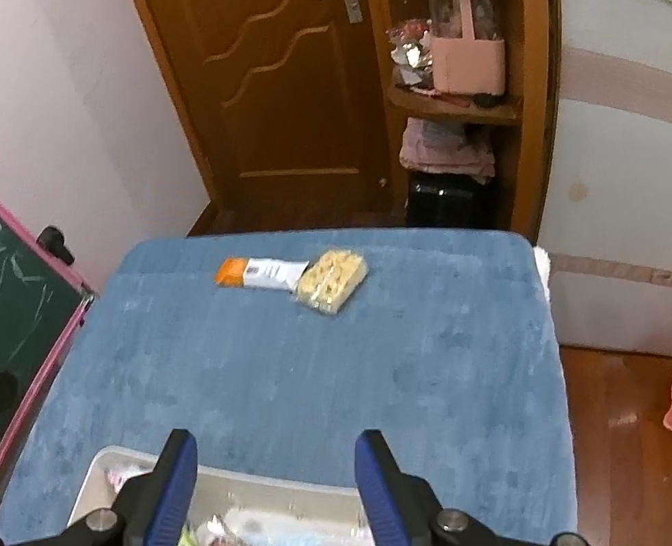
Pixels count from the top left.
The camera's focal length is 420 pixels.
Input: So how far away from us is pixel (32, 332) in this picture?
Output: 27.3 in
Input: What's the camera's distance to pixel (157, 115)?
Output: 58.4 in
Input: If I'm looking through this camera, how far away is pixel (554, 211)?
Output: 35.7 in
Input: Depth estimate for pixel (116, 250), please.
Output: 52.4 in
Input: Pixel (296, 397) or pixel (529, 490): which one is nearer the camera?
Output: pixel (529, 490)
Input: does the camera sit more than 130 in from pixel (341, 55)
Answer yes or no.
Output: no
Input: How much distance lies between pixel (296, 397) and pixel (116, 250), point to point?
Output: 46.0 in
